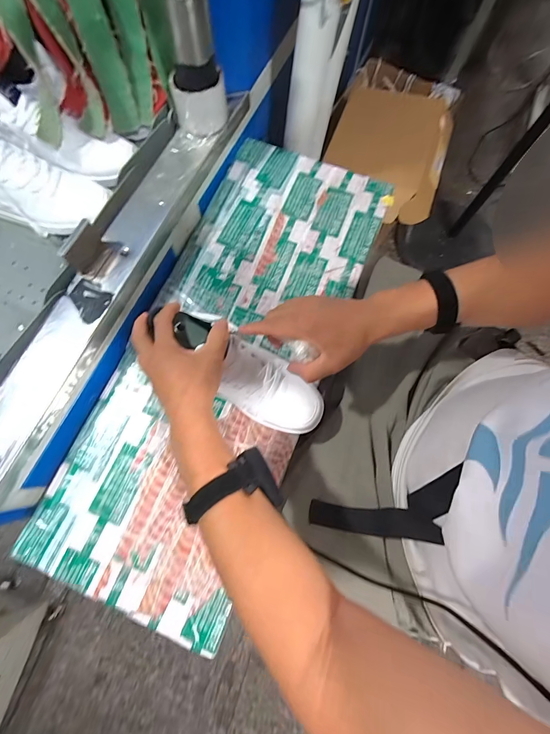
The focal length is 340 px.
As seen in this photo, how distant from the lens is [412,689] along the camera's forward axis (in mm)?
208

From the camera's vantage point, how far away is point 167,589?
47.1 centimetres

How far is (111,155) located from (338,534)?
28.24 inches

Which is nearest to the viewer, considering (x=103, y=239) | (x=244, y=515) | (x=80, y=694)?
(x=244, y=515)

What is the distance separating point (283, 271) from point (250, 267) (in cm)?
6.1

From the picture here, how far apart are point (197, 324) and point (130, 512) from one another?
11.65 inches

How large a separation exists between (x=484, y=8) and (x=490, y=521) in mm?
1619

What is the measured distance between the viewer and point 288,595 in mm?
269

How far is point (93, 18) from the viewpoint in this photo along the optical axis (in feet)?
1.548

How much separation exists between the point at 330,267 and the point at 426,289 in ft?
0.802

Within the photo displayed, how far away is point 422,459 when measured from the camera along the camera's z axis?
1.363 ft

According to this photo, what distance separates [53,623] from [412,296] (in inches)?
52.97

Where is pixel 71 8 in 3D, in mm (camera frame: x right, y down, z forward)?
(-294, -516, 458)

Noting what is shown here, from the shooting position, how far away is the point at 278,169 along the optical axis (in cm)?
67.8

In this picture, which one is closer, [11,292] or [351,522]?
[351,522]

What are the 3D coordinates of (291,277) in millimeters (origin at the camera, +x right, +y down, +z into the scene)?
(26, -164, 607)

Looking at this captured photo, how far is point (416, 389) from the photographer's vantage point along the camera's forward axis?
20.31 inches

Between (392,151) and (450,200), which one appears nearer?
(392,151)

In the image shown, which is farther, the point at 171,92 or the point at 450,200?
the point at 450,200

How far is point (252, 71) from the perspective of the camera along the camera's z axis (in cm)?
87.5

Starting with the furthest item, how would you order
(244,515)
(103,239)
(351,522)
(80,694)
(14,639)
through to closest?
(80,694)
(14,639)
(103,239)
(351,522)
(244,515)

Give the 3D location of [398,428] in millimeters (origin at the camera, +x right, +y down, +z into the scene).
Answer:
(176, 87, 504)

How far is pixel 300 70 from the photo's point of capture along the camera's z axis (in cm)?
63.5
